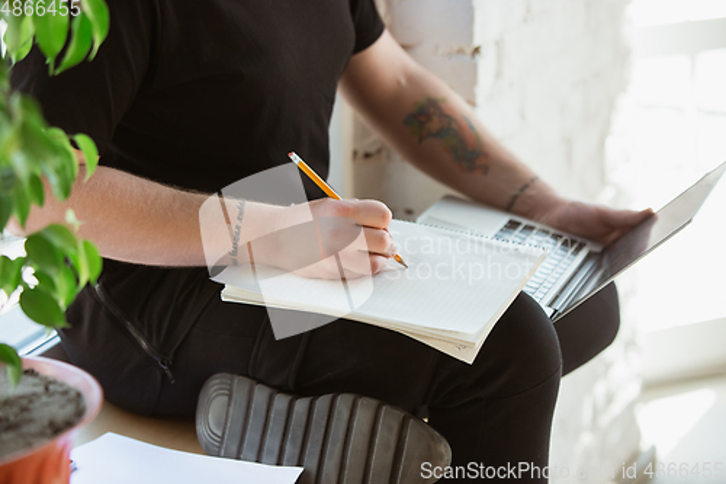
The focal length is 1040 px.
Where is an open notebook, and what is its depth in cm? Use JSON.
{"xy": [413, 294], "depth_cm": 94.3}
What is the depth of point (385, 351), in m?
0.945
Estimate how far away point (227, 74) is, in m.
1.010
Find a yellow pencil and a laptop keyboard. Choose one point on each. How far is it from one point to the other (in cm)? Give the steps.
Yellow pencil: pixel (325, 188), depth ≈ 98.2 cm
Laptop keyboard: pixel (553, 259), depth ≈ 113.9 cm
Offset across the image ≈ 25.4 cm
Depth offset = 113.9 - 98.2 = 15.7 cm
Total distance = √(offset across the image² + depth offset²) = √(25.4² + 15.7²) = 29.9 cm
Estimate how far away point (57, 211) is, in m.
0.901
